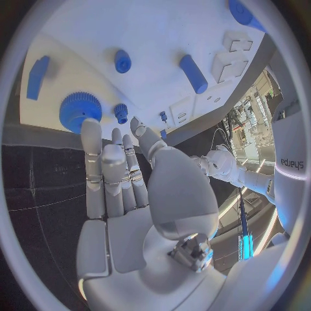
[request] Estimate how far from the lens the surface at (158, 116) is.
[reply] 20.7 cm, roughly.
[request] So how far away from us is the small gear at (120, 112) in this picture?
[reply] It's about 12.5 cm away.
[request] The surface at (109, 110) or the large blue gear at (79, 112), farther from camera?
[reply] The surface at (109, 110) is further away.
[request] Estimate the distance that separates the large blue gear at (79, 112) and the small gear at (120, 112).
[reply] Roughly 6.2 cm in a straight line.
